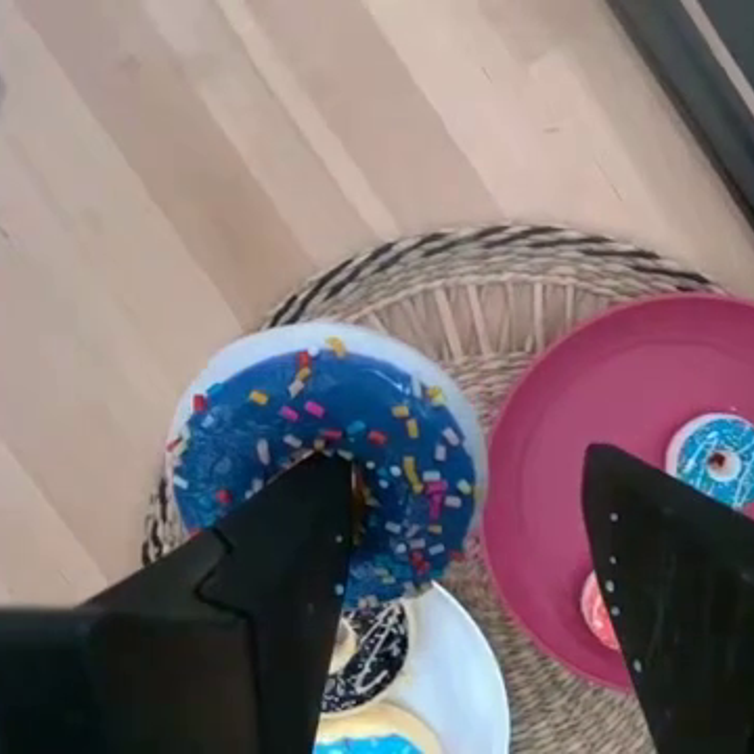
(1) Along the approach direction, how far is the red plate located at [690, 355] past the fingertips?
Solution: Around 21.6 centimeters.
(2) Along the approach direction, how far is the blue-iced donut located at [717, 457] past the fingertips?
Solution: Around 19.5 centimeters.
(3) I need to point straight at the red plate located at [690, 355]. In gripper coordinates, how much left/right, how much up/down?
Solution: Right 12.8 centimeters / down 5.1 centimeters.
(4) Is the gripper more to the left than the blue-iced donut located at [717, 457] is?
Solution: Yep.
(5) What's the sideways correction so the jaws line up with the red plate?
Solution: Right 12.8 centimeters.
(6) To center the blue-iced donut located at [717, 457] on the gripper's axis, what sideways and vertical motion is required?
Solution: Right 13.9 centimeters / down 9.6 centimeters.
